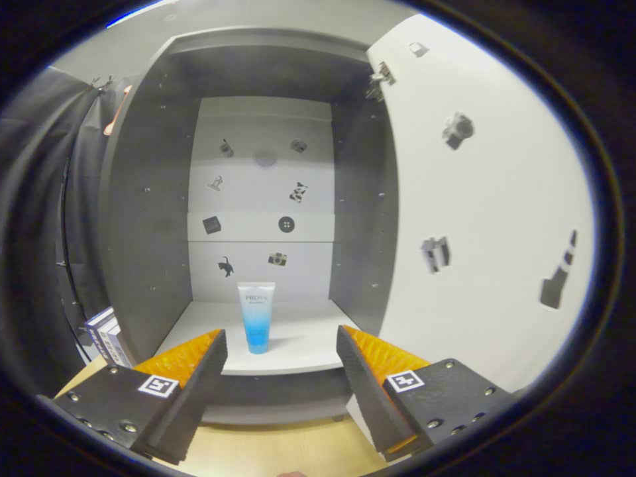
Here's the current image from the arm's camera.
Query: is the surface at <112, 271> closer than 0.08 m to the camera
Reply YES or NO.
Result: NO.
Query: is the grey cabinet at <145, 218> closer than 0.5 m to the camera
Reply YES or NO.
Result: YES.
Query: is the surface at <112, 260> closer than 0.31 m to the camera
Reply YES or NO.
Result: YES.
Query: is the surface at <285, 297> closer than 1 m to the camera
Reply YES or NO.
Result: YES.
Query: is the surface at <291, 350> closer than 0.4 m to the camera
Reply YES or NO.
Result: YES.
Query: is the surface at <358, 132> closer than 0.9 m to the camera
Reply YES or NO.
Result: YES.
